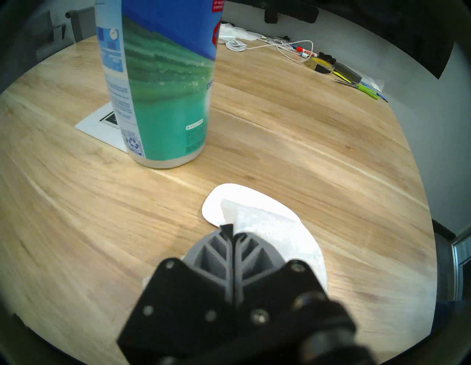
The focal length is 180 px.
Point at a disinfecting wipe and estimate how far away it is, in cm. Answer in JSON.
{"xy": [157, 44], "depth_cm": 10.9}
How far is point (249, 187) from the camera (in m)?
0.225
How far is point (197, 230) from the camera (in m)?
0.179
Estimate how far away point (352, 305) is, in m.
0.157
